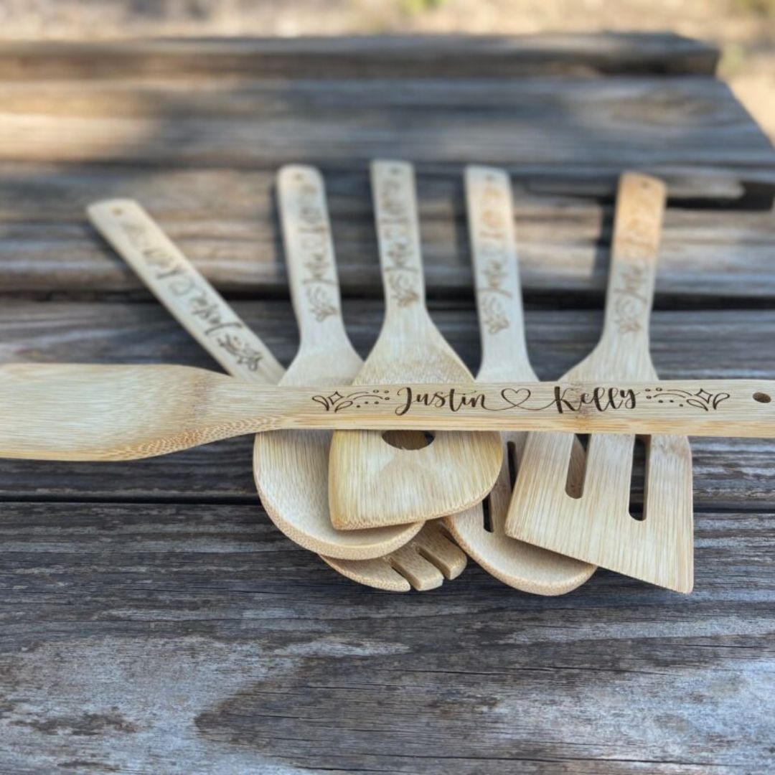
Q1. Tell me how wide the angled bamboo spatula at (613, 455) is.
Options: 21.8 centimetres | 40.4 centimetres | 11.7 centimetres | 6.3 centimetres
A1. 6.3 centimetres

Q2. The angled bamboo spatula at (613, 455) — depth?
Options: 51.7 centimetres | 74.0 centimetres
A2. 51.7 centimetres

